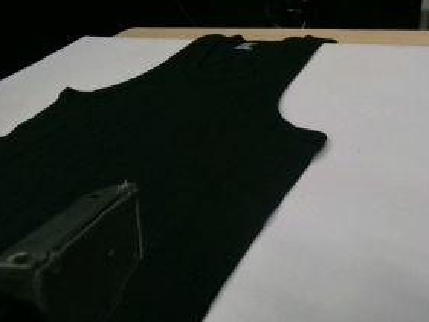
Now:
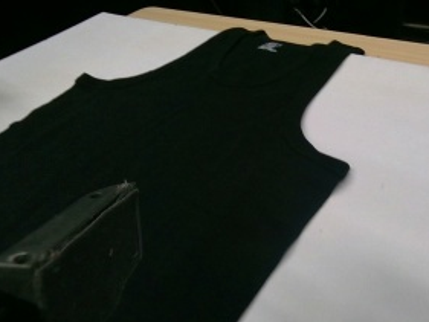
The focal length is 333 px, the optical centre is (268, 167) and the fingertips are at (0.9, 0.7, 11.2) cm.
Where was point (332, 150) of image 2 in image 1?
[309, 123]
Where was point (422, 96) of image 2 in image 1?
[394, 70]
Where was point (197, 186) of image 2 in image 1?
[179, 172]
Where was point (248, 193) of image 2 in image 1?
[229, 170]
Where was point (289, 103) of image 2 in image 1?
[266, 89]
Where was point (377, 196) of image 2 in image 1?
[356, 158]
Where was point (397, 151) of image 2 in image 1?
[373, 118]
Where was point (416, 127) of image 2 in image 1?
[389, 96]
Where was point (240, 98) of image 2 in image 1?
[218, 91]
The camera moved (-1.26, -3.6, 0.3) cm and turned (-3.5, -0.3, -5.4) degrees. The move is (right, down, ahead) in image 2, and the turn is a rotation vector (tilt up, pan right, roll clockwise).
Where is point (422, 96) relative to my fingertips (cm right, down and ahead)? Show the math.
Match in image 1: (394, 70)
Lens distortion: small
With the camera's turn undone = (394, 70) rotated by (3.5, 0.3, 5.4) degrees = (408, 60)
Shift in y = 60 − 96 = -36 px
Pixels from centre = 60 − 167 = -107 px
Depth = (focal length × move down − pixels from centre × move ahead) ÷ shift = (333 × (-3.6) − (-107) × 0.3) ÷ (-36) = (-1198.8 − (-32.1)) ÷ (-36) = -1166.7 ÷ (-36) = 32.4 cm
Right of the camera = (x − centre x) × depth ÷ focal length = (422 − 268) × 32.4 ÷ 333 = 15.0 cm
Down from the camera = (y − centre y) × depth ÷ focal length = (96 − 167) × 32.4 ÷ 333 = -6.9 cm
From the fingertips = (right, down, depth) − fingertips = (15.0, -6.9, 32.4) − (0.9, 0.7, 11.2) = (14.1, -7.6, 21.2) cm
Would closing now pinch that exact spot? no
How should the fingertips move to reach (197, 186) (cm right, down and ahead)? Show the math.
Match in image 1: (179, 172)
Lens distortion: small
With the camera's turn undone = (179, 172) rotated by (3.5, 0.3, 5.4) degrees = (182, 143)
Shift in y = 143 − 186 = -43 px
Pixels from centre = 143 − 167 = -24 px
Depth = (focal length × move down − pixels from centre × move ahead) ÷ shift = (333 × (-3.6) − (-24) × 0.3) ÷ (-43) = (-1198.8 − (-7.2)) ÷ (-43) = -1191.6 ÷ (-43) = 27.7 cm
Right of the camera = (x − centre x) × depth ÷ focal length = (197 − 268) × 27.7 ÷ 333 = -5.9 cm
Down from the camera = (y − centre y) × depth ÷ focal length = (186 − 167) × 27.7 ÷ 333 = 1.6 cm
From the fingertips = (right, down, depth) − fingertips = (-5.9, 1.6, 27.7) − (0.9, 0.7, 11.2) = (-6.8, 0.9, 16.5) cm
Would closing now pinch that exact spot? no
